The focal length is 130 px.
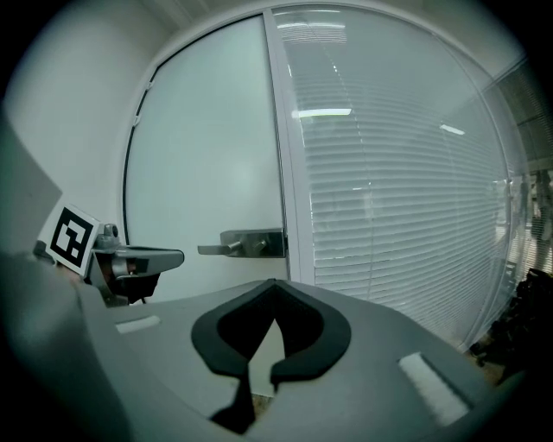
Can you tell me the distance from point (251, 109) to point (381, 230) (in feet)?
1.446

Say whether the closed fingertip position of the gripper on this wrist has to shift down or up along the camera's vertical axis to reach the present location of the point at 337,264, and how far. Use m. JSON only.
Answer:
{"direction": "down", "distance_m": 0.046}

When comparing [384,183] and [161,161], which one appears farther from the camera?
[161,161]

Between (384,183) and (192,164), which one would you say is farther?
(192,164)

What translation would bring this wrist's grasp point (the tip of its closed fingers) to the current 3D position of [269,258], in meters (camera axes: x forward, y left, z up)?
(0.197, 0.011, -0.044)

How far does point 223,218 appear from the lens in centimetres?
32.7

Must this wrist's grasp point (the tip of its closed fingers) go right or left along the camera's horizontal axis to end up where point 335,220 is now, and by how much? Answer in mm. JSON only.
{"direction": "right", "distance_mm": 127}

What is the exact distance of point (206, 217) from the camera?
0.340 metres

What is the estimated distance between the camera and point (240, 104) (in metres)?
0.302

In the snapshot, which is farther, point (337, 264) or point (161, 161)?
point (161, 161)

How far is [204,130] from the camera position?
33.5cm

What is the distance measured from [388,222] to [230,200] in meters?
0.372

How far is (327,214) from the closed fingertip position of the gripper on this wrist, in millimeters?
194

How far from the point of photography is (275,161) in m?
0.286

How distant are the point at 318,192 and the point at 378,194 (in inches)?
5.22

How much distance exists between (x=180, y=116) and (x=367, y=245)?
0.740 metres

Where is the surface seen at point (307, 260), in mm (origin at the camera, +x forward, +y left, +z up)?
(263, -64, -89)

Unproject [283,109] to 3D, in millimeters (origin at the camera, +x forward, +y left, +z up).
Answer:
(253, -17, 256)

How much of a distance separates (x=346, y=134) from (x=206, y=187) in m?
0.379

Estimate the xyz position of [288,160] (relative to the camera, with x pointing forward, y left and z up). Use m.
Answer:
(0.260, -0.024, 0.122)

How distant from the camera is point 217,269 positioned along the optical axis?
34.1 centimetres

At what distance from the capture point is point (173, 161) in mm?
371

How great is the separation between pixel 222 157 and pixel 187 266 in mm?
364

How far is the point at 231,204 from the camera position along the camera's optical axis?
1.046 ft

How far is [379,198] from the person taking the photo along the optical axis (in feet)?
0.761
